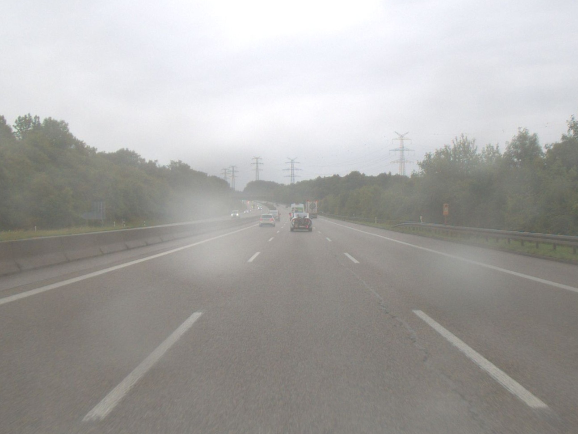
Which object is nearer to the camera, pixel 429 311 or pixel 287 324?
pixel 287 324

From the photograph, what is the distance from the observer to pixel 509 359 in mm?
7733

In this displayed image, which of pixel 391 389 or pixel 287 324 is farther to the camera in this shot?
pixel 287 324

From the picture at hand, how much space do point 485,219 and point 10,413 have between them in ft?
170

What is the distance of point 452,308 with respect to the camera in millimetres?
11946

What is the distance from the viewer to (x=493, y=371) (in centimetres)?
717

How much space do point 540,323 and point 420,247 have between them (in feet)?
78.7

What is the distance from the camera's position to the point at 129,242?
31.8m

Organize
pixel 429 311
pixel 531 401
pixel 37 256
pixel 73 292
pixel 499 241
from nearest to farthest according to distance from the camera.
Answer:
pixel 531 401 < pixel 429 311 < pixel 73 292 < pixel 37 256 < pixel 499 241

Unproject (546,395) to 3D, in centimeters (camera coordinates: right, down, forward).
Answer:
(224, 148, 621)

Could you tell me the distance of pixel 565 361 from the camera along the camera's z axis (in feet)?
24.9

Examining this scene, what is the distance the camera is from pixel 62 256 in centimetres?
2278

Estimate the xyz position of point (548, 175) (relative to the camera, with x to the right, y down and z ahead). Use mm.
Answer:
(13885, -2107, 38172)

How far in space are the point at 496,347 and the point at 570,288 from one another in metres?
7.71

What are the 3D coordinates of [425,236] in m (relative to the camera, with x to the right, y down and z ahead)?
(9.64, 1.32, 50.56)

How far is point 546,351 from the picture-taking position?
8.17m

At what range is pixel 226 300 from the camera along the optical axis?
43.4 ft

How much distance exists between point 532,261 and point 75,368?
1957 cm

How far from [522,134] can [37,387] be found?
46627mm

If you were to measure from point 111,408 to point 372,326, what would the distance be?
5000mm

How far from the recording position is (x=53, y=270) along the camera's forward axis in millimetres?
20391

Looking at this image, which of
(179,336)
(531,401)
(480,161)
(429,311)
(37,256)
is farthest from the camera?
(480,161)

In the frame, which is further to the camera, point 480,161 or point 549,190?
point 480,161
